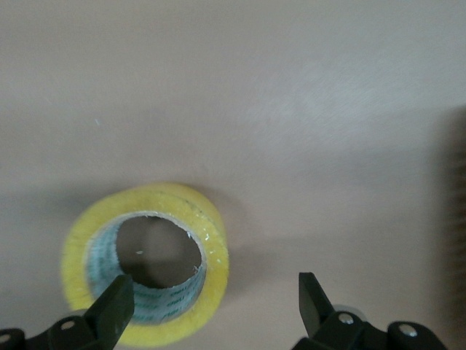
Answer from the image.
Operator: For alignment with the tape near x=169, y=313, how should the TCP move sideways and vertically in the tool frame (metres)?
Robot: Left: 0.04 meters; down: 0.04 meters.
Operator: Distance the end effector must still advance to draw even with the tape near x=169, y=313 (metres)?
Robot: 0.03 meters.
